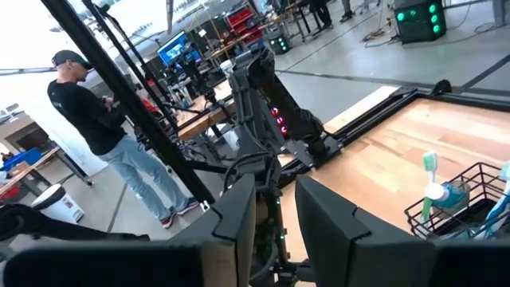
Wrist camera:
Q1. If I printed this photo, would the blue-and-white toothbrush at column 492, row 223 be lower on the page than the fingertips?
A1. yep

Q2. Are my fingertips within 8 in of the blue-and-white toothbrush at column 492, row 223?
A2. nope

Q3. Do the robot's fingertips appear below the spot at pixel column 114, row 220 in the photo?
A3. nope

